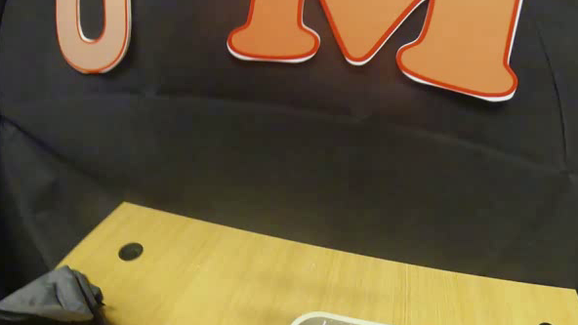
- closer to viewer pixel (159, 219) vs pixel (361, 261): pixel (361, 261)
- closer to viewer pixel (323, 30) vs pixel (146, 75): pixel (323, 30)
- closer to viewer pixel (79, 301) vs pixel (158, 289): pixel (79, 301)
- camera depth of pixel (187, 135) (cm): 52.0
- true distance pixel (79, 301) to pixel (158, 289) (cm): 15.2
